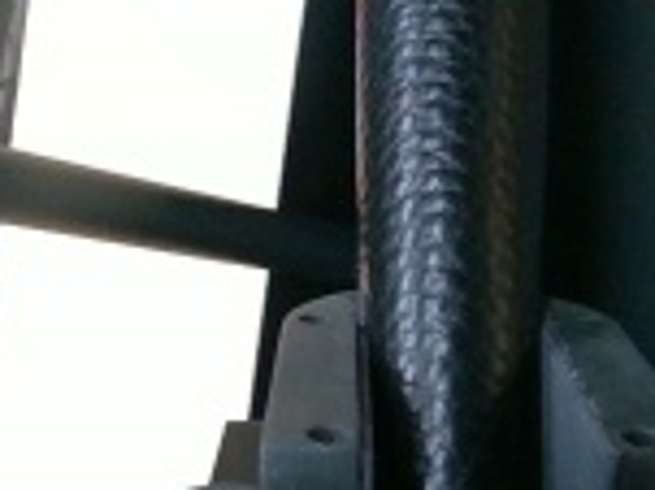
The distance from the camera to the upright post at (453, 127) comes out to 9.7 cm.
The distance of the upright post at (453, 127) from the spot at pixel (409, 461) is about 3.4 cm.
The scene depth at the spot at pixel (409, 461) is 9.0 cm.
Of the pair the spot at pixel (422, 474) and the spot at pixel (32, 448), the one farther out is the spot at pixel (32, 448).
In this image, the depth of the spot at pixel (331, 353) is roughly 9.5 cm.
